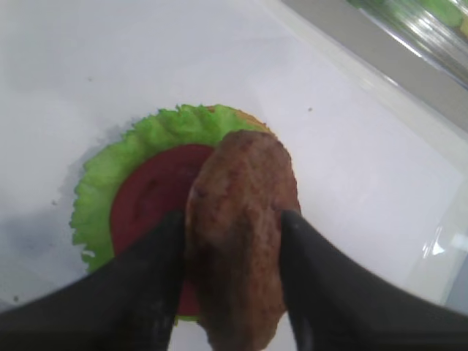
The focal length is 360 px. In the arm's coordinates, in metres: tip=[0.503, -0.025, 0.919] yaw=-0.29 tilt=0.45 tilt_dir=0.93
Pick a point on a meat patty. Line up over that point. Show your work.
Meat patty: at (238, 245)
Spot straight below the gripper: (234, 237)
Error right in the image ≈ -0.001 m
Error up in the image ≈ 0.000 m
Image right, in the arm's axes = (cos(yaw), sin(yaw)) = (cos(-0.29), sin(-0.29)) = (0.958, -0.286)
Image up, in the arm's axes = (-sin(yaw), cos(yaw)) = (0.286, 0.958)
Move = error right × image right + error up × image up = -0.001 × (0.958, -0.286) + 0.000 × (0.286, 0.958) = (-0.001, 0.000) m
Goal = tip + move = (0.503, -0.025) + (-0.001, 0.000) = (0.502, -0.025) m
Distance to move = √((-0.001)² + 0.000²) = 0.001 m
Lined up already (within 0.02 m)? 0.001 < 0.02, so yes
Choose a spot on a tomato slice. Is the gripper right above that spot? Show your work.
Tomato slice: at (150, 198)
Spot straight below the gripper: (234, 237)
Error right in the image ≈ -0.032 m
Error up in the image ≈ 0.010 m
Image right, in the arm's axes = (cos(yaw), sin(yaw)) = (cos(-0.29), sin(-0.29)) = (0.958, -0.286)
Image up, in the arm's axes = (-sin(yaw), cos(yaw)) = (0.286, 0.958)
Move = error right × image right + error up × image up = -0.032 × (0.958, -0.286) + 0.010 × (0.286, 0.958) = (-0.028, 0.019) m
Goal = tip + move = (0.503, -0.025) + (-0.028, 0.019) = (0.475, -0.006) m
Distance to move = √((-0.028)² + 0.019²) = 0.034 m
Lined up (within 0.02 m)? 0.034 ≥ 0.02, so no
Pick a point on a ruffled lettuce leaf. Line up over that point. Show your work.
Ruffled lettuce leaf: at (121, 164)
Spot straight below the gripper: (234, 237)
Error right in the image ≈ -0.047 m
Error up in the image ≈ 0.027 m
Image right, in the arm's axes = (cos(yaw), sin(yaw)) = (cos(-0.29), sin(-0.29)) = (0.958, -0.286)
Image up, in the arm's axes = (-sin(yaw), cos(yaw)) = (0.286, 0.958)
Move = error right × image right + error up × image up = -0.047 × (0.958, -0.286) + 0.027 × (0.286, 0.958) = (-0.037, 0.039) m
Goal = tip + move = (0.503, -0.025) + (-0.037, 0.039) = (0.466, 0.014) m
Distance to move = √((-0.037)² + 0.039²) = 0.054 m
Lined up already (within 0.02 m)? 0.054 ≥ 0.02, so no
